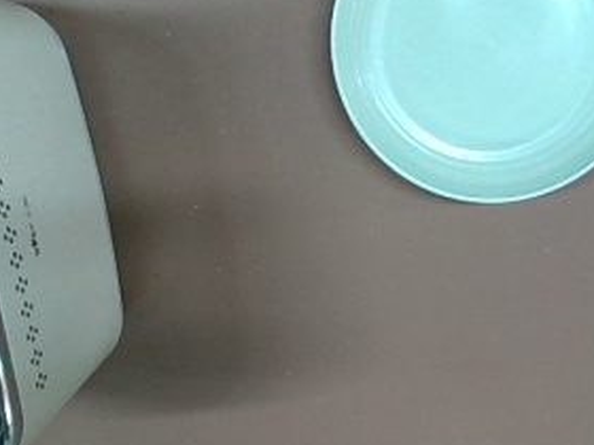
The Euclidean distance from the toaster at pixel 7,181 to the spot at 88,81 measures 5.7 in.
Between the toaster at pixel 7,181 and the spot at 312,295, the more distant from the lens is the spot at 312,295.
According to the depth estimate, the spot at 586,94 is 19.7 in from the camera.
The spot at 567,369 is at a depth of 21.9 in.
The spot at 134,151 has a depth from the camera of 22.0 in.
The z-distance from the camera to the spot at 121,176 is 22.2 in.
